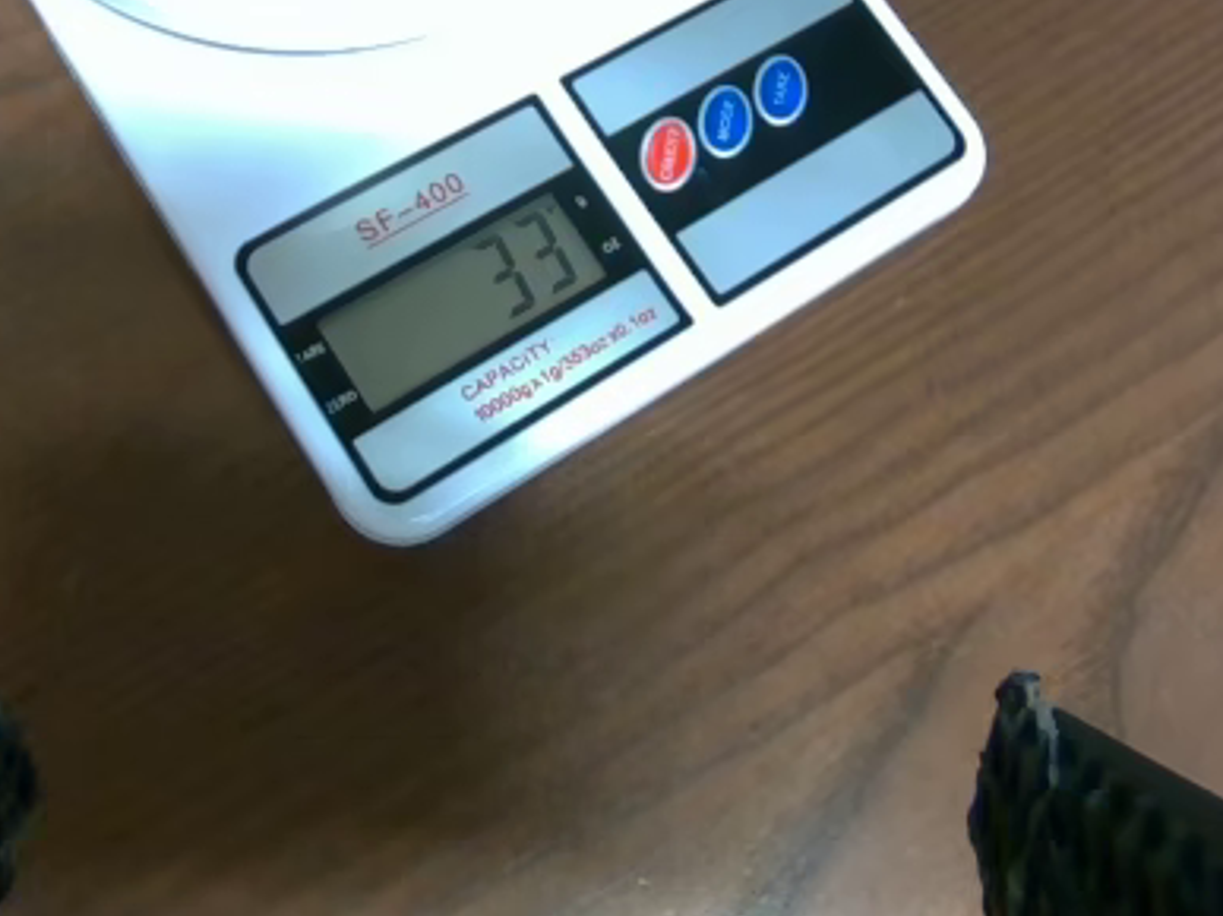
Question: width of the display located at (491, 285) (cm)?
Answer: Around 1.9 centimeters, I'd say.

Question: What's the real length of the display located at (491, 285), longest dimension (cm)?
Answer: Best guess, 5.1 centimeters.

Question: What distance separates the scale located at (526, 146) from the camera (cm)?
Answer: It's 19.7 centimeters away.

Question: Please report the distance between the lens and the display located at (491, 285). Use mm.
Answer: Roughly 190 millimeters.

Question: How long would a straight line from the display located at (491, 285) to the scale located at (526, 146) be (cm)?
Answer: Close to 2.9 centimeters.

